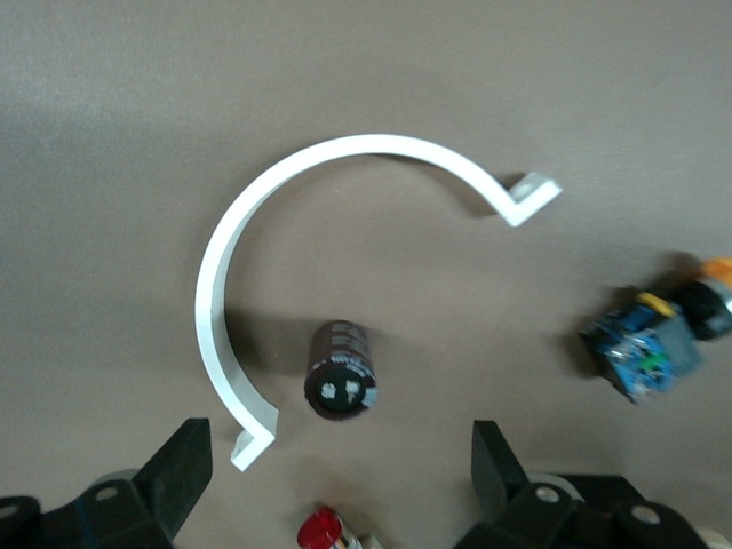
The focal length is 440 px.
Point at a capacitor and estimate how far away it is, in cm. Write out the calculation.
Pixel: (341, 389)
Edges: (306, 376), (371, 363)
Span in the image = sqrt((371 - 306)^2 + (376 - 363)^2) = 66 px
Real span ≈ 2.7 cm
Depth = focal length * real span / span in the image = 440 * 2.7 / 66 = 18.0 cm
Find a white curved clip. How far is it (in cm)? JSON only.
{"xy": [534, 191], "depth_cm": 18.6}
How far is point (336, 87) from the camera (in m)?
0.195
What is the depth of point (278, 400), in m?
0.230
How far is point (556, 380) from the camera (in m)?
0.240
